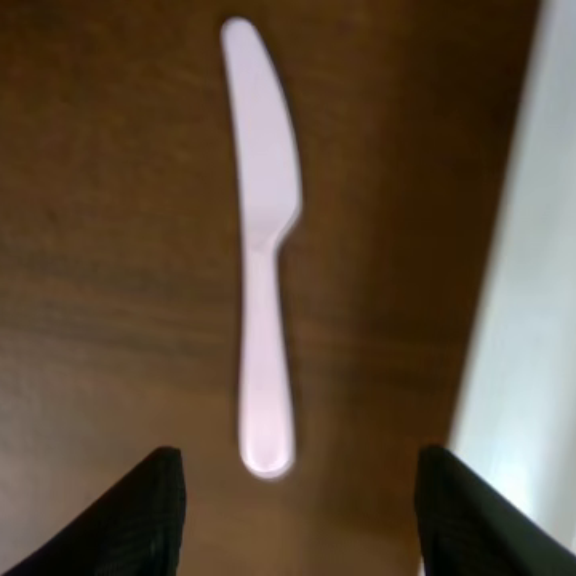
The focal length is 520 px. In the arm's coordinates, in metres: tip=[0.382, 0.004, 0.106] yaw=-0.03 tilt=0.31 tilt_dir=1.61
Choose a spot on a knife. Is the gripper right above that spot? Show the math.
Knife: at (264, 136)
Going straight down, the gripper lands at: (307, 332)
Gap right in the image: about -0.017 m
Gap up in the image: about 0.076 m
Image right, in the arm's axes = (cos(yaw), sin(yaw)) = (cos(-0.03), sin(-0.03)) = (1.000, -0.030)
Image up, in the arm's axes = (-sin(yaw), cos(yaw)) = (0.030, 1.000)
Move = gap right * image right + gap up * image up = -0.017 * (1.000, -0.030) + 0.076 * (0.030, 1.000) = (-0.015, 0.077) m
New position = tip + move = (0.382, 0.004) + (-0.015, 0.077) = (0.367, 0.081) m
Length of the move = sqrt((-0.015)^2 + 0.077^2) = 0.078 m
Lined up (within 0.02 m)? 0.078 >= 0.02, so no
